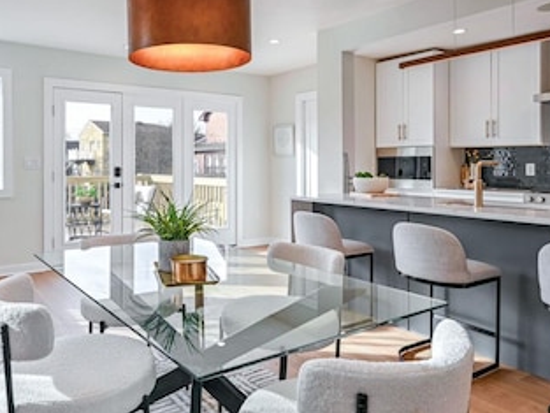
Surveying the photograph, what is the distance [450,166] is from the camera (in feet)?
16.8

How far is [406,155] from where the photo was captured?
208 inches

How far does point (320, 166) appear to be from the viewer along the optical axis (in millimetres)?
4843

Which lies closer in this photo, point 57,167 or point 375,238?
point 375,238

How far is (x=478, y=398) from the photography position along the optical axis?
2.76 meters

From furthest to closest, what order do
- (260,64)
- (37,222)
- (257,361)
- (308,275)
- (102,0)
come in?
(260,64) > (37,222) > (102,0) > (308,275) > (257,361)

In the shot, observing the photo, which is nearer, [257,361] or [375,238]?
[257,361]

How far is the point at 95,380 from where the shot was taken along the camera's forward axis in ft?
5.19

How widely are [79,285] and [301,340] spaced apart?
3.04 feet

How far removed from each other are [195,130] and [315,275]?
4.24 meters

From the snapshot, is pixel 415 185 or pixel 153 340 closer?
pixel 153 340

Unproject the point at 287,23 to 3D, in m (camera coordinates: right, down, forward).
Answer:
(0.10, -1.66, 4.36)

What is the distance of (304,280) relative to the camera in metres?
2.20

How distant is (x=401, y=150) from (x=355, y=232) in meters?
1.80

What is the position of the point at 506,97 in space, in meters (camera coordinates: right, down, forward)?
(2.02, -1.00, 4.64)

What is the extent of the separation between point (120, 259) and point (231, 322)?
39.0 inches

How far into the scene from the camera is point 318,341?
1.50 m

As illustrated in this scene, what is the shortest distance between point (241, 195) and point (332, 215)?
112 inches

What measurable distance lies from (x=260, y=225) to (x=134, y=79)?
2680mm

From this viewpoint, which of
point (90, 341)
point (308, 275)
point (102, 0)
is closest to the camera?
point (90, 341)

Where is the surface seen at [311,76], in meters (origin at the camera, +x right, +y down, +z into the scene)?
(0.44, -1.67, 6.25)

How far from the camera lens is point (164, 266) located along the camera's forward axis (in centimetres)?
212

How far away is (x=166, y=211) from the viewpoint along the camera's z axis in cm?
213
